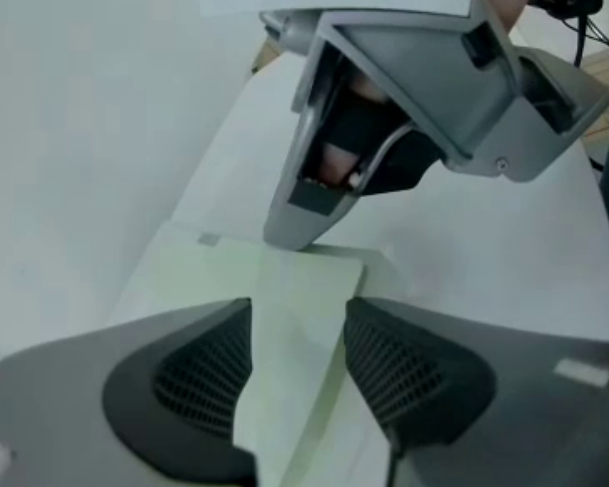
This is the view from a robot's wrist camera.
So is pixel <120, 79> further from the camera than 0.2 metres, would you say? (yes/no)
Yes

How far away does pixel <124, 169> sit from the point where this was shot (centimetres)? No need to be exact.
48 centimetres

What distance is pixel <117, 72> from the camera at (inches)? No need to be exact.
17 inches

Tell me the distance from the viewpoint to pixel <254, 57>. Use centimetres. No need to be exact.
86 centimetres

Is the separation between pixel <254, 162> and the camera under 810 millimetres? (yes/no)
Yes

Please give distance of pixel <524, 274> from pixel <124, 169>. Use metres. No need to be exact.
0.67 metres

